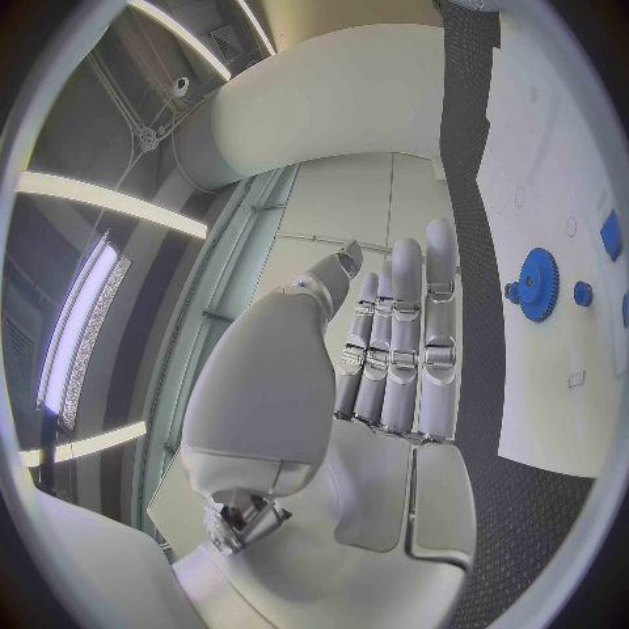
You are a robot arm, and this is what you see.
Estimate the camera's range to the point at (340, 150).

~114.0 cm

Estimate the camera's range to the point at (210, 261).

~157.5 cm

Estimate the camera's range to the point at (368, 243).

~115.5 cm

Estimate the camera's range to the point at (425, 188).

~115.3 cm

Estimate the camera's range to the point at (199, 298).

~149.9 cm

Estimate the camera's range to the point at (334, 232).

~126.0 cm

